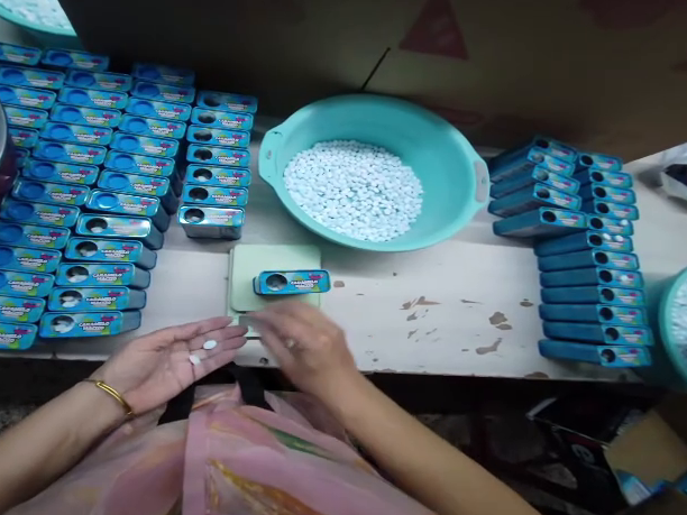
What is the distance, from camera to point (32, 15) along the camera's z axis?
1.268ft

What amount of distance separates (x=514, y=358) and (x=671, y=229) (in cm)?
54.8

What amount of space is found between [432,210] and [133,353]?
0.497 metres

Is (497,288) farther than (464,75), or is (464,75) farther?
(497,288)

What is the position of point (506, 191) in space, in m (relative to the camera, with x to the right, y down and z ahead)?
(0.276, -0.156, 0.662)

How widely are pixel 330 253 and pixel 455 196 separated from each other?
22.5 centimetres

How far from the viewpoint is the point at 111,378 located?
0.265m

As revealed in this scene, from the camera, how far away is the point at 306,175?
567 mm

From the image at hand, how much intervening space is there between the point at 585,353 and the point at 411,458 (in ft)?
1.394

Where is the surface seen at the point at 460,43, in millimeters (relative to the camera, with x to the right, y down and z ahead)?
(133, -336, 421)

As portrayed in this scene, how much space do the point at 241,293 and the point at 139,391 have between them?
0.215 meters

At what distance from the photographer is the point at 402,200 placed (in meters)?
0.618

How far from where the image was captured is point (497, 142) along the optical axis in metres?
0.702

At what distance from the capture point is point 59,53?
403 mm

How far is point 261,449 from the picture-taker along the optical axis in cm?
19.9

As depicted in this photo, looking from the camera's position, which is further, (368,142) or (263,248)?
(368,142)

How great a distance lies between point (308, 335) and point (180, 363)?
138 mm

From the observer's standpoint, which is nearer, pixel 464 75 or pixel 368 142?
pixel 464 75

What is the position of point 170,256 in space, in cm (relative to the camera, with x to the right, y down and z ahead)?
(-26.2, -0.2, 50.3)

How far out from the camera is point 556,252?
0.674 meters

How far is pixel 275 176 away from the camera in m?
0.447
